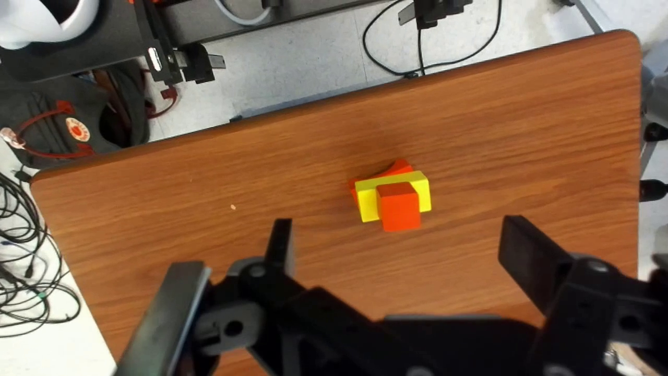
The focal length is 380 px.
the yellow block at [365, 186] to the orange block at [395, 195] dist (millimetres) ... 40
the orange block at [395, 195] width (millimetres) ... 32
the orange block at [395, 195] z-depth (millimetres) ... 303
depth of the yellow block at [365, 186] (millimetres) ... 337
